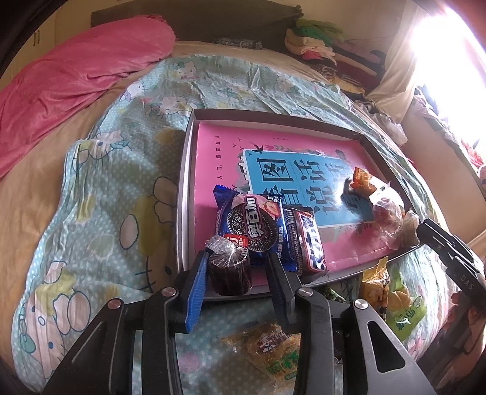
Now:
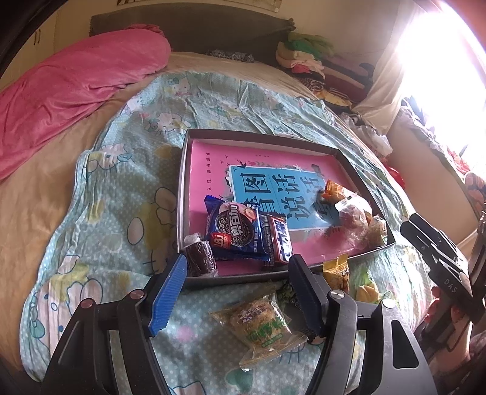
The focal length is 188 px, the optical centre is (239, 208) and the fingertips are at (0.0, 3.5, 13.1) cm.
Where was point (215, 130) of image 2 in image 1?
[225, 110]
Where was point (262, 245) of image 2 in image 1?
[288, 249]
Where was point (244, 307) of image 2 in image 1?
[264, 331]
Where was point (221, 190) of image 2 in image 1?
[234, 178]
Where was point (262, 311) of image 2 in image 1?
[288, 337]
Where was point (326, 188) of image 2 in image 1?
[354, 176]
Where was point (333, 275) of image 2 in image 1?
[372, 286]
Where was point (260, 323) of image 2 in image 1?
[285, 352]
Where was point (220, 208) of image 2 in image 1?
[233, 202]
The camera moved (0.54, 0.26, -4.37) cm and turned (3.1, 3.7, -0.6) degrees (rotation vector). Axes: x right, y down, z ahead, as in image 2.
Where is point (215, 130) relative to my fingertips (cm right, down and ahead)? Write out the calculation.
Same point in image 1: (225, 110)
Lens distortion: too large to triangulate
Depth by eye ≈ 28.1 cm
Right of the camera ≈ -3.8 cm
Down from the camera ≈ -12.4 cm
From the fingertips = (right, down, depth) - fingertips = (-3.8, -12.4, 28.1) - (0.0, 3.5, 13.1) = (-3.8, -15.9, 15.0) cm
Would the fingertips close on that exact spot? no
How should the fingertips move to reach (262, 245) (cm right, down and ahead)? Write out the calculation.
Same point in image 1: (288, 249)
Lens distortion: small
With the camera's turn undone = (288, 249) rotated by (-3.1, -3.7, 0.6) degrees = (275, 260)
Disparity in y = 260 - 245 = 15 px
Pixels from centre = 260 - 208 = 52 px
Depth = (focal length * move down - pixels from centre * move ahead) / disparity = (188 * 0.26 - 52 * (-4.37)) / 15 = (48.88 - (-227.24)) / 15 = 276.12 / 15 = 18.4 cm
Right of the camera = (x - centre x) * depth / focal length = (262 - 239) * 18.4 / 188 = 2.3 cm
Down from the camera = (y - centre y) * depth / focal length = (245 - 208) * 18.4 / 188 = 3.6 cm
From the fingertips = (right, down, depth) - fingertips = (2.3, 3.6, 18.4) - (0.0, 3.5, 13.1) = (2.3, 0.1, 5.3) cm
Would the fingertips close on that exact spot? no
